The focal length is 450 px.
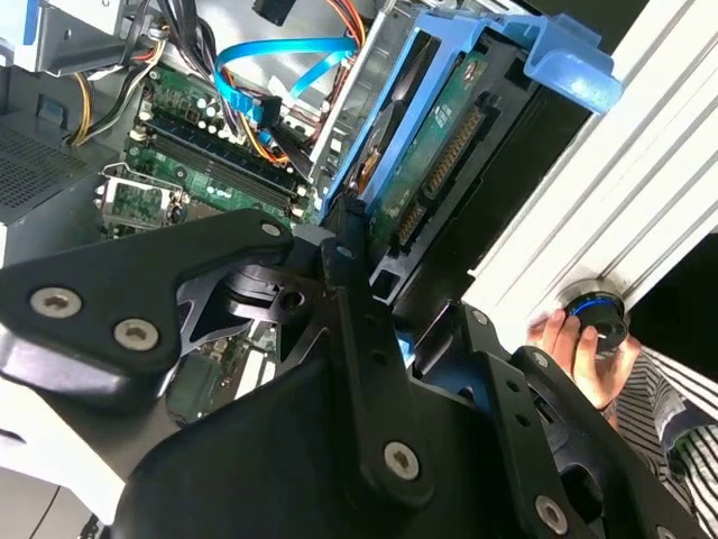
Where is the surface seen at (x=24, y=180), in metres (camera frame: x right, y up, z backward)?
(-0.241, 0.063, -0.319)

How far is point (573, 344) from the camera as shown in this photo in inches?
17.73

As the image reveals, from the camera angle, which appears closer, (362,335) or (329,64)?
(362,335)

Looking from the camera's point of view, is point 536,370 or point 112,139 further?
point 112,139

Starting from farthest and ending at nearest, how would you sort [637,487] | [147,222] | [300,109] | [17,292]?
1. [147,222]
2. [300,109]
3. [637,487]
4. [17,292]

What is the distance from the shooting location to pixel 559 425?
0.102 m

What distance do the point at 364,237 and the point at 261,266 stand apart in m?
0.044

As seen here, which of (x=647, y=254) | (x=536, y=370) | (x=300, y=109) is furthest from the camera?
(x=647, y=254)

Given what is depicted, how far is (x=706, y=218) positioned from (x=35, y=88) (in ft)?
2.073

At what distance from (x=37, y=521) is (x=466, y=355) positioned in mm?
1693

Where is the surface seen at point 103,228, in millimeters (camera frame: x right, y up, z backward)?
(-254, 39, -443)

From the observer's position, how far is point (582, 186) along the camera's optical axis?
1.384 ft

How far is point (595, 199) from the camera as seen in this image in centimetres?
42.8

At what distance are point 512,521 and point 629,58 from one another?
16.51 inches

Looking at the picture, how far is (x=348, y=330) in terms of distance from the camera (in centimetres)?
8.5

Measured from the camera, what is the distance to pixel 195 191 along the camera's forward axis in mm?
415

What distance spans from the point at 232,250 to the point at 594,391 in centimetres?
47.4

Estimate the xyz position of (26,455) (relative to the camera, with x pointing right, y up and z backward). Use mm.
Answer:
(-51, -29, -69)

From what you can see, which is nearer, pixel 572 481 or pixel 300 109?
pixel 572 481

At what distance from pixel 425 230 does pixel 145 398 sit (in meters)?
0.083

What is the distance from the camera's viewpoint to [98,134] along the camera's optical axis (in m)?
0.397

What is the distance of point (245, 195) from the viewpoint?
41.7 cm

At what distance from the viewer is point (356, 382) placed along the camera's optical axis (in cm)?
7.4
